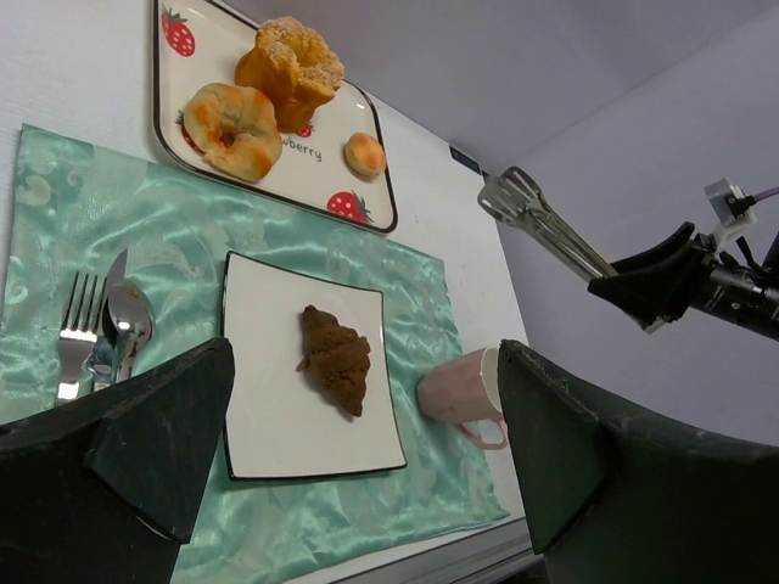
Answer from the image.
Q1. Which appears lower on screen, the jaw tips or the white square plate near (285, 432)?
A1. The white square plate near (285, 432)

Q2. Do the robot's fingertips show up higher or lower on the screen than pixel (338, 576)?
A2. Higher

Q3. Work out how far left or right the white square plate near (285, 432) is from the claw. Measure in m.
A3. Left by 0.084 m

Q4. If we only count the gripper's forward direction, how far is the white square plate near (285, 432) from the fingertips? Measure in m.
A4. Approx. 0.103 m

